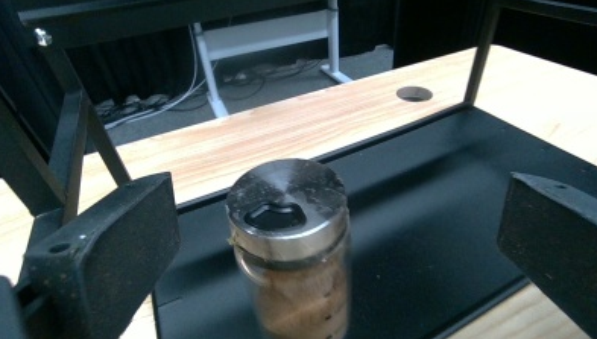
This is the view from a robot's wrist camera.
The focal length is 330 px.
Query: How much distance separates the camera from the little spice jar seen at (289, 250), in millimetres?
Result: ~131 millimetres
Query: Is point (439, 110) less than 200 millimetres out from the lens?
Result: No
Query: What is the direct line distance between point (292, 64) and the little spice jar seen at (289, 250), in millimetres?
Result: ~2052 millimetres
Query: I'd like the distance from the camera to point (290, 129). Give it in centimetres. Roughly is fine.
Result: ~41 centimetres
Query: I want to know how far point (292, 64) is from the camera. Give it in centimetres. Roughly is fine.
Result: ~206 centimetres
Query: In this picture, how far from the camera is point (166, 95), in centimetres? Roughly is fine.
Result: ~185 centimetres
